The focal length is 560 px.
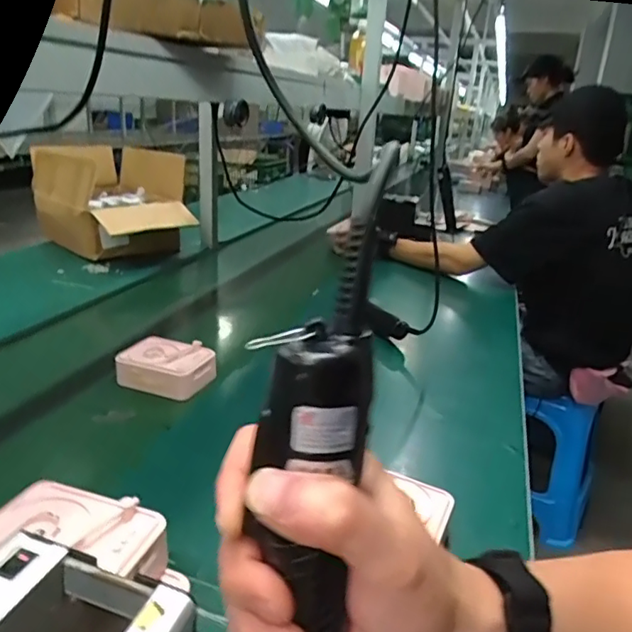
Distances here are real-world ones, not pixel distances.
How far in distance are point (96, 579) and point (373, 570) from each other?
8.34 inches

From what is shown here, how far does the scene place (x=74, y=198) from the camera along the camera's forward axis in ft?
4.543

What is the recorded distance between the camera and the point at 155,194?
1.630 meters

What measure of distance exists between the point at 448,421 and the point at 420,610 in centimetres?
59.0

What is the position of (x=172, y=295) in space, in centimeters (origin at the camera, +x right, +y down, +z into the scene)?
(-36.3, -5.1, 141.7)

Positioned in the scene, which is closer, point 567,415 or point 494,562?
point 494,562

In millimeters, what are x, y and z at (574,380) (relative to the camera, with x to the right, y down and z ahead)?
(666, 167, 1438)

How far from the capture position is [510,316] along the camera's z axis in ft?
4.400

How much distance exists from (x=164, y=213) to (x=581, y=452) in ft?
4.268

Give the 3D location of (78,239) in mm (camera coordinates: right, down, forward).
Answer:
(-603, -194, 1420)

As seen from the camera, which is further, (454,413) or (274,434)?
(454,413)

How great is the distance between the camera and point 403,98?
5.946ft

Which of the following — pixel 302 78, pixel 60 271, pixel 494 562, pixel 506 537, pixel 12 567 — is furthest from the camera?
pixel 60 271

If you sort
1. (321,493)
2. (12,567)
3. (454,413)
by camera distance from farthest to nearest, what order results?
(454,413) → (12,567) → (321,493)

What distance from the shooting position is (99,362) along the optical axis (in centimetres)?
82.2

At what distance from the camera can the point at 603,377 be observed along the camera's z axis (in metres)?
1.414

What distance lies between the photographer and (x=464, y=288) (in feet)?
4.587

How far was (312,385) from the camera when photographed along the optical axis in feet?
0.615

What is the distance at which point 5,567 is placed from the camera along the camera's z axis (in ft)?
1.021

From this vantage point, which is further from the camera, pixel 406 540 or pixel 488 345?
pixel 488 345

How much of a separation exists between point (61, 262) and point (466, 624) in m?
1.334

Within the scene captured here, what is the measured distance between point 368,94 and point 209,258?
2.067 ft

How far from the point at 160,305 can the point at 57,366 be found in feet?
0.908
